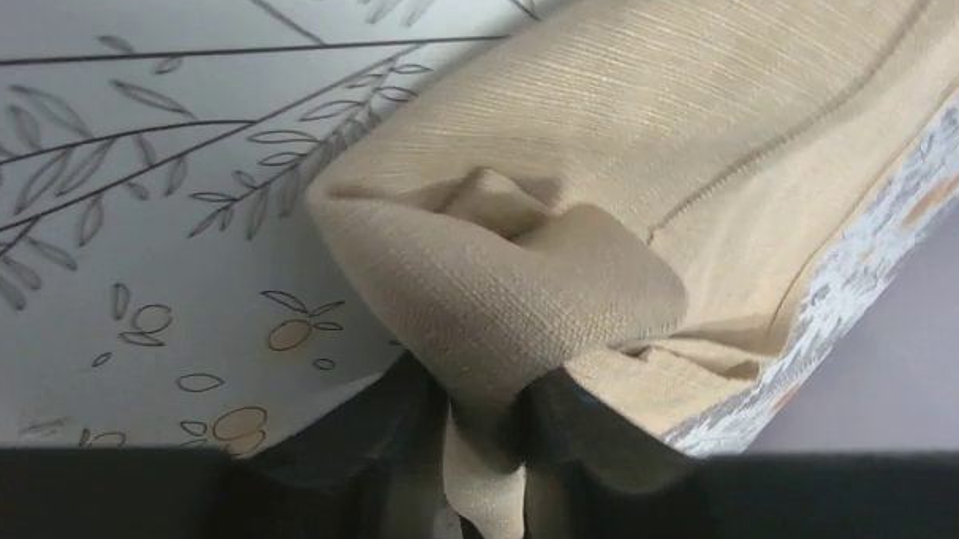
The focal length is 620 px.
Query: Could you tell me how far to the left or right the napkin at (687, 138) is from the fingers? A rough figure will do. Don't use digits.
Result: right by five centimetres
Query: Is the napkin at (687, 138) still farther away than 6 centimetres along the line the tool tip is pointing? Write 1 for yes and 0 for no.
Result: 0
